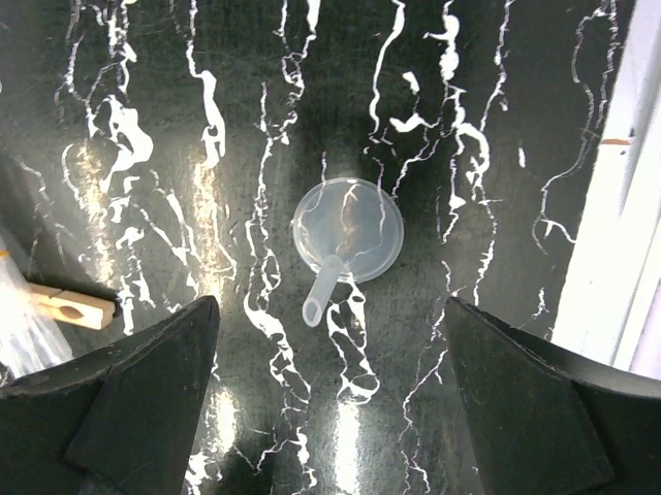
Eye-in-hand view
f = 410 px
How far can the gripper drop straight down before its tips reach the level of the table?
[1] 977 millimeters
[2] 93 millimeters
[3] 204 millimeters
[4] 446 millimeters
2
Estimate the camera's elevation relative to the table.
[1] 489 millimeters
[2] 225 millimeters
2
